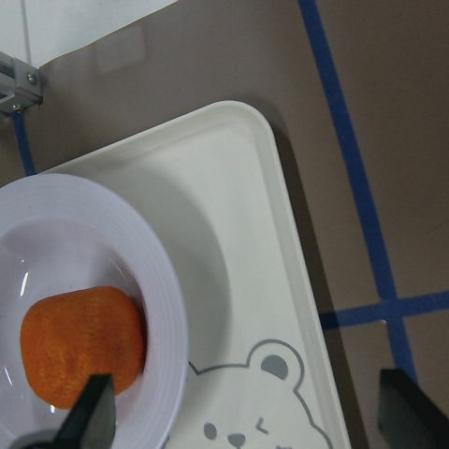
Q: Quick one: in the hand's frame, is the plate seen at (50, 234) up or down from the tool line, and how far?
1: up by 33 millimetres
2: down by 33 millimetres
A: 1
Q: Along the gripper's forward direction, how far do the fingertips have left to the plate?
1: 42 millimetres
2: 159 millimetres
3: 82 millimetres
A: 2
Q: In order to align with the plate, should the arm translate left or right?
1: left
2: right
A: 1
